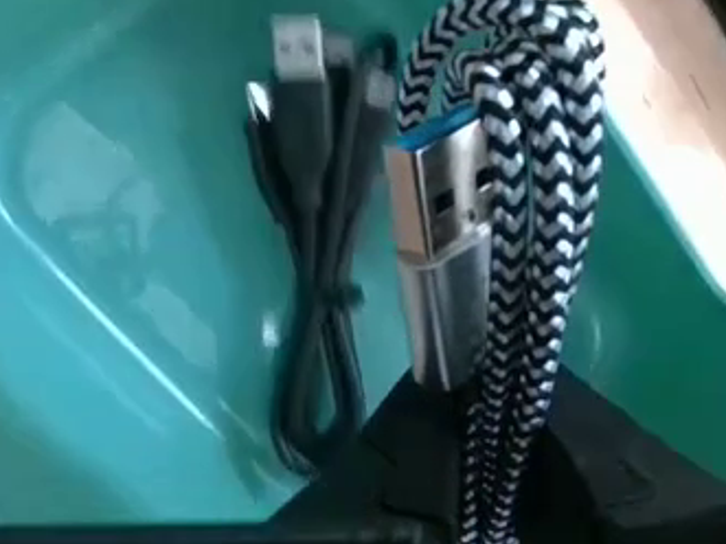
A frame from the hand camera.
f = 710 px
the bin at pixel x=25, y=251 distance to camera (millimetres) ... 189
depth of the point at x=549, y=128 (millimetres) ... 66
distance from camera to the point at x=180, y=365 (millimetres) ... 203
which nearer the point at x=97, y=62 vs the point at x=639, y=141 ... point at x=97, y=62
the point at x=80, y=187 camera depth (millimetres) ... 190
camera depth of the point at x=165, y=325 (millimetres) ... 201
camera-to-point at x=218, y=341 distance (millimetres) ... 204
